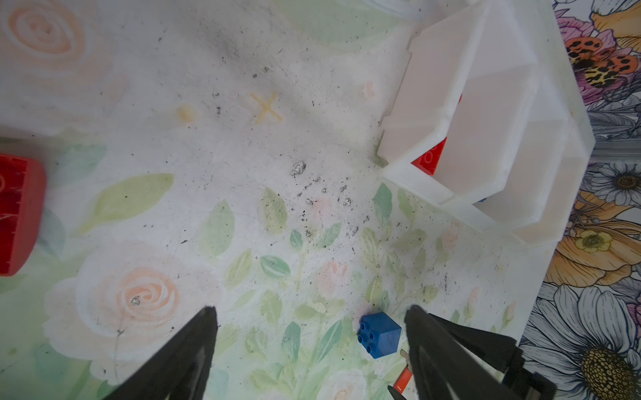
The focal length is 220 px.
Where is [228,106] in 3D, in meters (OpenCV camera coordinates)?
(-0.069, -0.066, 0.183)

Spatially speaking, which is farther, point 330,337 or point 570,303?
point 570,303

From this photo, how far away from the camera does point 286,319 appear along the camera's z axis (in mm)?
239

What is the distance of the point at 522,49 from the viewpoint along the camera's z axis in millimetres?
233

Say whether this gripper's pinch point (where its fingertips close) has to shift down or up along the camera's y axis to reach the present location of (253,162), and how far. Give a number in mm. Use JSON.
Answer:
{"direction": "up", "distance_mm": 77}

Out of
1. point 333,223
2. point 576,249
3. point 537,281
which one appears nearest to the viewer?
point 333,223

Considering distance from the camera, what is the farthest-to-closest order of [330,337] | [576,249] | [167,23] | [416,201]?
[576,249], [416,201], [330,337], [167,23]

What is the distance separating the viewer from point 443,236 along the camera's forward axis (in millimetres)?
346

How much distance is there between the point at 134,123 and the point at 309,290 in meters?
0.21

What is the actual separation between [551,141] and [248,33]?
0.40 meters

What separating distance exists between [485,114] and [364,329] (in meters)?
0.29

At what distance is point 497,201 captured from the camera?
33.5 cm

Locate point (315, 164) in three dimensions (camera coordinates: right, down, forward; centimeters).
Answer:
(0.2, -2.8, 22.7)

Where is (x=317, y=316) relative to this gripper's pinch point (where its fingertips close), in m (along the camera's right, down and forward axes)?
(0.004, 0.080, 0.161)

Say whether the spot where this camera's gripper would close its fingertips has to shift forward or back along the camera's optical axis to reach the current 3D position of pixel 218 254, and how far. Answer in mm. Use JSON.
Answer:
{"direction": "forward", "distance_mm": 102}

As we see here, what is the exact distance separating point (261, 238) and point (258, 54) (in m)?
0.15

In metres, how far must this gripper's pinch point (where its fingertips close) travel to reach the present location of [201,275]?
0.14

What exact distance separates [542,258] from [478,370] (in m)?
0.71

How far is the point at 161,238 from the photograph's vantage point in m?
0.17

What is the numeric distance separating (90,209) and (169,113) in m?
0.08

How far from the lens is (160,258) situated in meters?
0.18

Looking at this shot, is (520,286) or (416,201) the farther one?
(520,286)

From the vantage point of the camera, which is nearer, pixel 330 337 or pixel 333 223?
pixel 333 223

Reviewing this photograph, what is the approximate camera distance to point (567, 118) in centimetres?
30.0

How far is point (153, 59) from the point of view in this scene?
157 mm

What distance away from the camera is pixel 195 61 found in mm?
168

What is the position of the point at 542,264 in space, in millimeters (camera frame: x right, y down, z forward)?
(569, 164, 557)
